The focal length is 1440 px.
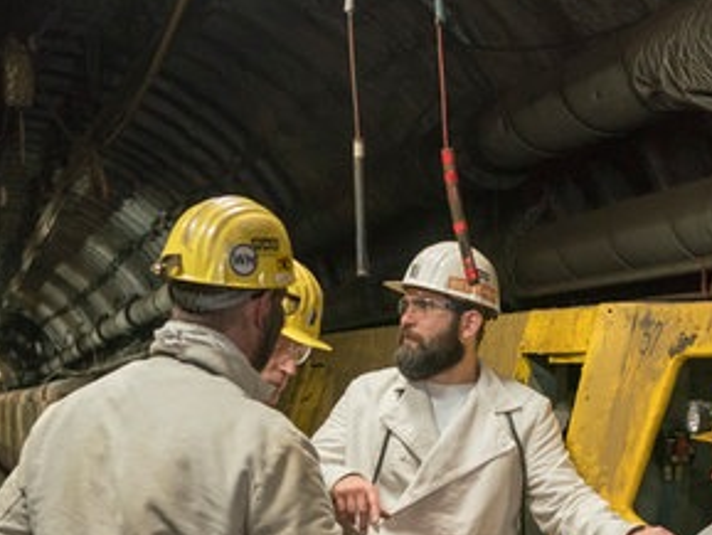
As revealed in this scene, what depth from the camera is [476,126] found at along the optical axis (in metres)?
10.6

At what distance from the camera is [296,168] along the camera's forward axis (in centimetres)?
1590

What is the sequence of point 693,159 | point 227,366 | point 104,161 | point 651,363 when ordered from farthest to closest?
point 104,161 → point 693,159 → point 651,363 → point 227,366

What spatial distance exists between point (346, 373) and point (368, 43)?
5930 millimetres

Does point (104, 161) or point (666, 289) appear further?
point (104, 161)

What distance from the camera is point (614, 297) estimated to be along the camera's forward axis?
1066cm

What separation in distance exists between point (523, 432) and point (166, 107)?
14.1 meters

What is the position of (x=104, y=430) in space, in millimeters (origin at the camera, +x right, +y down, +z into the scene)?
(-519, 339, 3046)

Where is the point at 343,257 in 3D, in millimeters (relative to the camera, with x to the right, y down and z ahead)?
(-131, -109, 16495)

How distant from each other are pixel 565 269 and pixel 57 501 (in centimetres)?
714

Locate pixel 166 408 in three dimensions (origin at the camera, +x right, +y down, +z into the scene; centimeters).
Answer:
(-39, 29, 302)

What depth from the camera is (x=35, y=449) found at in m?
3.16

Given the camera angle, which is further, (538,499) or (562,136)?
(562,136)

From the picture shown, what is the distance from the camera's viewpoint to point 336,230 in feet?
50.6

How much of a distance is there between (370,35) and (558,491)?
349 inches

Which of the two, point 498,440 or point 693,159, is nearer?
point 498,440

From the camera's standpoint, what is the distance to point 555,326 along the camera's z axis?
15.5 ft

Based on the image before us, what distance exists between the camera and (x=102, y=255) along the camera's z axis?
26717mm

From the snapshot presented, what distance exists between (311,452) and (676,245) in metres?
5.60

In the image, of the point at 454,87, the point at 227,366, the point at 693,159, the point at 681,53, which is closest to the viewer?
the point at 227,366

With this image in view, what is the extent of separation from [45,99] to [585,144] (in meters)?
10.4

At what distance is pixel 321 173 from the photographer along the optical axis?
15.4 meters

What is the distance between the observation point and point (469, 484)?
4.09 metres
